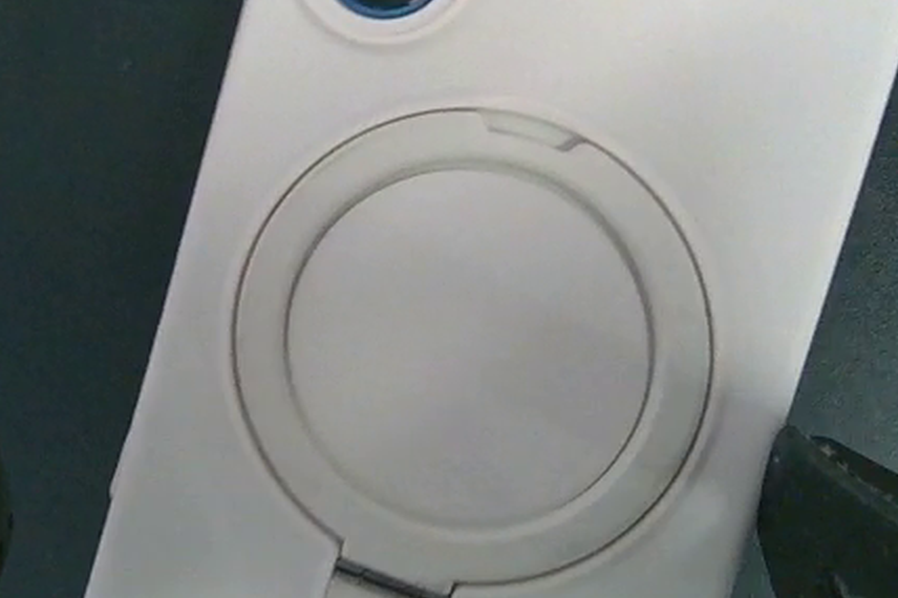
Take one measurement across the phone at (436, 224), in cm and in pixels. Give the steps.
Actual size ≈ 7.4 cm
Endpoints: (202, 162), (812, 326)
Size in pixels = sqrt((812 - 202)^2 + (326 - 162)^2) = 632 px
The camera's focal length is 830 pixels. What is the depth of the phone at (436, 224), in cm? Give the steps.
Depth = focal length * actual size / size in pixels = 830 * 7.4 / 632 = 9.7 cm
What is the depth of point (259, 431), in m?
0.101
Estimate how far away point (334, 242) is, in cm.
9.9
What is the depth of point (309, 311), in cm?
10.0
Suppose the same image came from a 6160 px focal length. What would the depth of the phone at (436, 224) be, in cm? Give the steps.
Depth = focal length * actual size / size in pixels = 6160 * 7.4 / 632 = 72.1 cm
